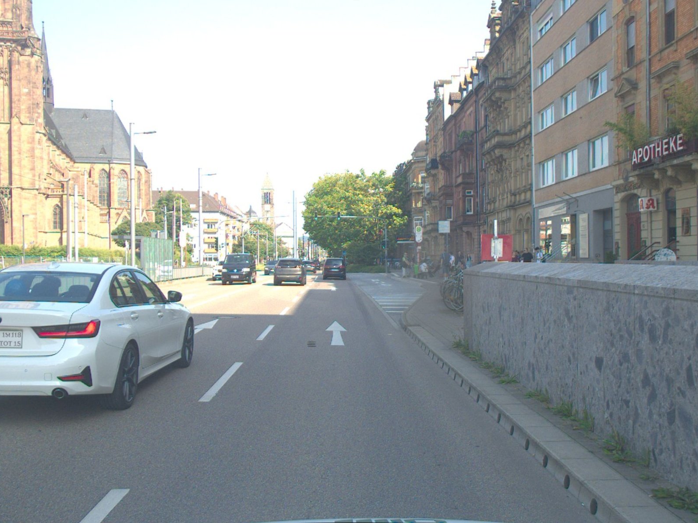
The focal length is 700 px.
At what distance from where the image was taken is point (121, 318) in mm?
7115

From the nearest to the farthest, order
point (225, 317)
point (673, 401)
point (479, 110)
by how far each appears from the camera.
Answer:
point (673, 401)
point (225, 317)
point (479, 110)

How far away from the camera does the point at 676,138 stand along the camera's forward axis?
24766mm

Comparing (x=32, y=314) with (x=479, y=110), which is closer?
(x=32, y=314)

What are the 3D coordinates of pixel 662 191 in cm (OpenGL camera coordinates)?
(1260, 269, -2828)

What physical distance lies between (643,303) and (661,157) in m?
25.6

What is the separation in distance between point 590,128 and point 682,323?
111 feet

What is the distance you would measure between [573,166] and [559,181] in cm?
153

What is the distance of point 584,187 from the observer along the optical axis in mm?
36989

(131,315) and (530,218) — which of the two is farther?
(530,218)

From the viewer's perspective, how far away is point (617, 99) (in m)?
32.2

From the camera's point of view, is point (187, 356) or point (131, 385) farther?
point (187, 356)

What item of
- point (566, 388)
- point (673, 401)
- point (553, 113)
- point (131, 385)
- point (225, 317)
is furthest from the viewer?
point (553, 113)

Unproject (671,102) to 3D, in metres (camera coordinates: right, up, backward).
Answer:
(11.23, 5.28, -24.44)

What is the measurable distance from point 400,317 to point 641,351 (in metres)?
14.3

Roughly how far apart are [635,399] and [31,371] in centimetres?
468

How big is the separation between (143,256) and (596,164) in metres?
25.7

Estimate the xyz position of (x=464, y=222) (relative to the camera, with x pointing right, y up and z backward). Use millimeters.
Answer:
(10561, 3423, -64010)

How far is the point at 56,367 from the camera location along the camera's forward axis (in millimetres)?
5767

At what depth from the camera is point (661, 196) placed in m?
28.4

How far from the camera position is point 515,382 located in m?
8.32

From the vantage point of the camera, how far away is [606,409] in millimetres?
5740

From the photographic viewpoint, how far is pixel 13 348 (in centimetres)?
566
